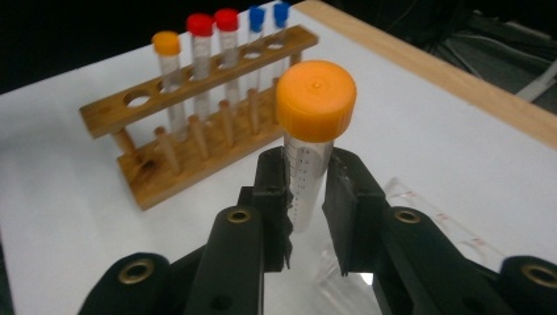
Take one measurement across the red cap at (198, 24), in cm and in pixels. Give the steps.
Physical span ≈ 2.0 cm
Opposite edges: (187, 24), (212, 24)
Apparent span = 212 − 187 = 25 px
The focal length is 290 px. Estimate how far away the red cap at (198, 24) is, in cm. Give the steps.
Depth = focal length × physical span / apparent span = 290 × 2.0 / 25 = 23.2 cm
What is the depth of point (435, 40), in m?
1.52
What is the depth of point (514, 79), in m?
1.43
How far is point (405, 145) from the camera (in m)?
0.32
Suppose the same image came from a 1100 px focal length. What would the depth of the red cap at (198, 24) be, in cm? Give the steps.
Depth = focal length × physical span / apparent span = 1100 × 2.0 / 25 = 88.0 cm
